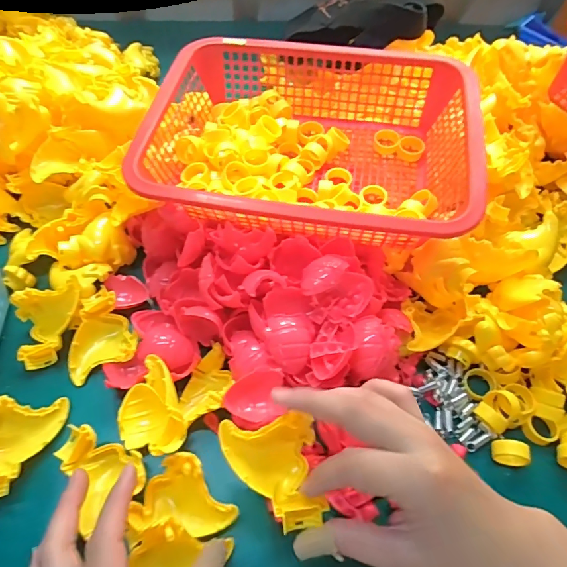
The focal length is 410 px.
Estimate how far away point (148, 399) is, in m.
0.293
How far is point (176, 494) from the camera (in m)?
0.267
